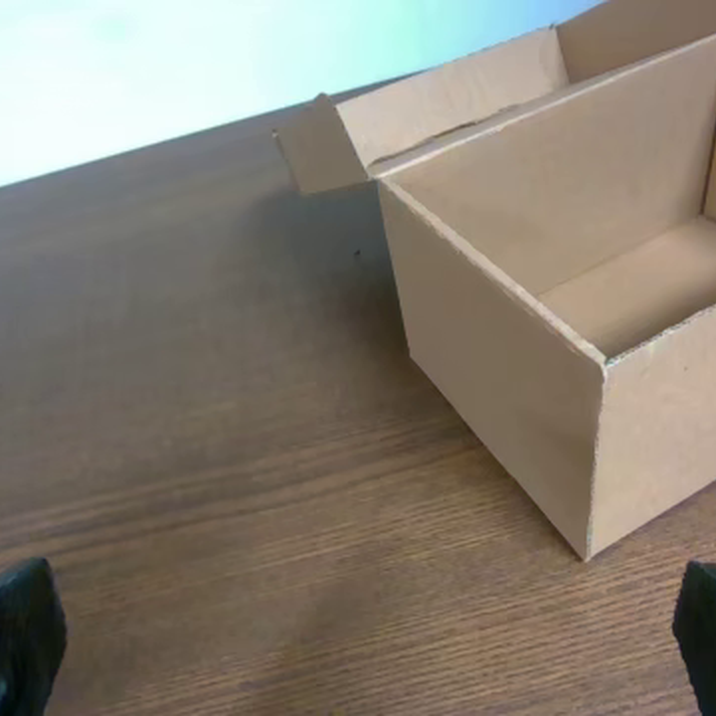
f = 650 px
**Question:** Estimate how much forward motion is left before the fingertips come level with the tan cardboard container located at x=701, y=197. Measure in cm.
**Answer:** 29.3

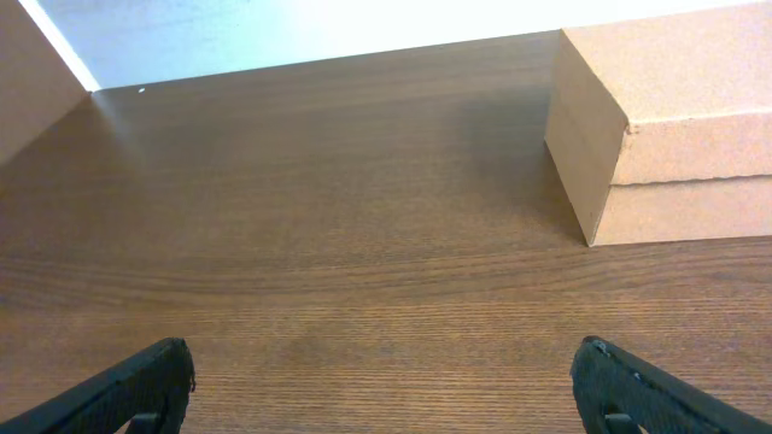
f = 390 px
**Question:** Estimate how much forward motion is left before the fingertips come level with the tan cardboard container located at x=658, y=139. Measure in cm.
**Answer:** 13.4

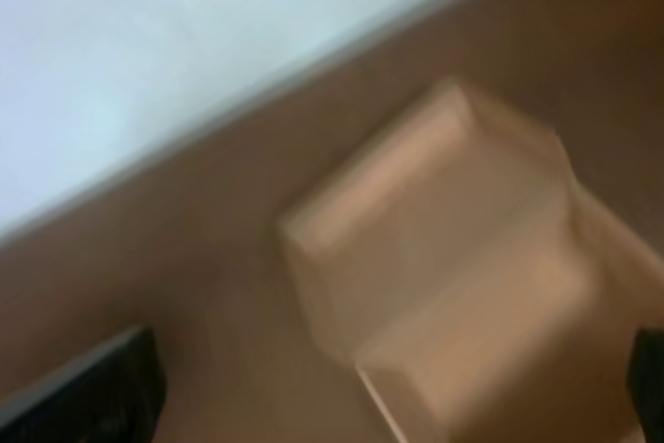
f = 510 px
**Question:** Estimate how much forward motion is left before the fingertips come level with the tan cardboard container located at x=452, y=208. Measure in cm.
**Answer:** 31.5

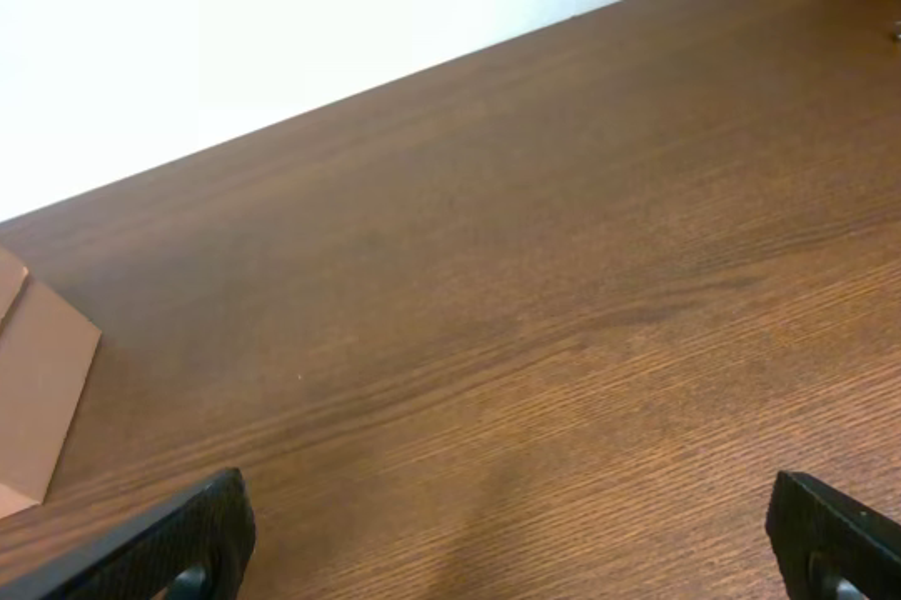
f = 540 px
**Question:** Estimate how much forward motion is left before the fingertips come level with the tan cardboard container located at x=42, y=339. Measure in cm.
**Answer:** 21.1

